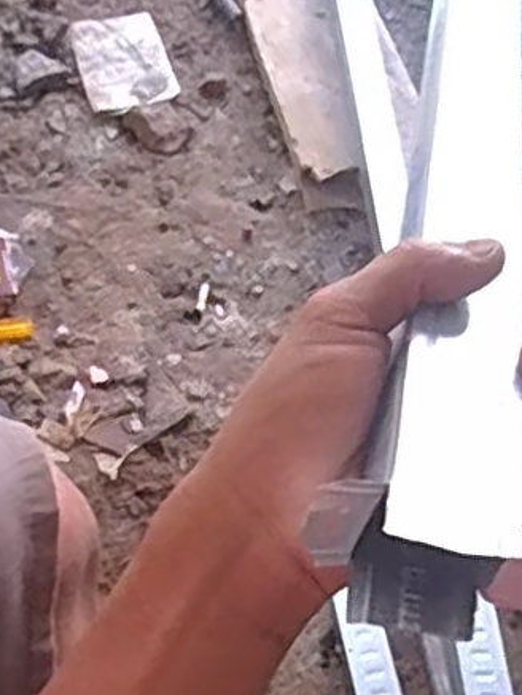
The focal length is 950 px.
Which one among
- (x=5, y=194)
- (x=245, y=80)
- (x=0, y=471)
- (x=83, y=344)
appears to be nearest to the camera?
(x=0, y=471)

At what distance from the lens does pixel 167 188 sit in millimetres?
1016

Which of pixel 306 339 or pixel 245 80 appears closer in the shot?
pixel 306 339

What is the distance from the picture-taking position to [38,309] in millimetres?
905

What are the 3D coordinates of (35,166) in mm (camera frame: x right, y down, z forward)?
(-241, -193, 1019)

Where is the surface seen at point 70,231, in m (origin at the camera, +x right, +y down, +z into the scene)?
(-0.193, -0.118, 0.967)

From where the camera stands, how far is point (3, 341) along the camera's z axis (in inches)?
34.31

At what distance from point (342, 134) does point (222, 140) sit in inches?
5.26

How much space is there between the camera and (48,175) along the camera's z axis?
1010 millimetres

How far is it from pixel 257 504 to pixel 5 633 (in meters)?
0.101

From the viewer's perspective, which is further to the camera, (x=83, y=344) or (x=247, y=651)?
(x=83, y=344)

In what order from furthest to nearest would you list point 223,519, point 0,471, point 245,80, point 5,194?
point 245,80
point 5,194
point 0,471
point 223,519

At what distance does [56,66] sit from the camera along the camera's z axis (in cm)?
109.9

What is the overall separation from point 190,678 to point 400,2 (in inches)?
45.75

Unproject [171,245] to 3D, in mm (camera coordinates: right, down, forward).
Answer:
(-91, -103, 968)

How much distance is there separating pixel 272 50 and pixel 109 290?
386 millimetres

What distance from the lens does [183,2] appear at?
117.9 centimetres

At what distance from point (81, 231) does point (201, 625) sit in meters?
0.746

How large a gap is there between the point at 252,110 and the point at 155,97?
111 millimetres

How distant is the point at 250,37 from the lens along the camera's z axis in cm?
114.2

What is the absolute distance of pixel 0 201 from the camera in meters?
0.973

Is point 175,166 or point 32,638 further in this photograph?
point 175,166

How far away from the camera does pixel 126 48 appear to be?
1112mm
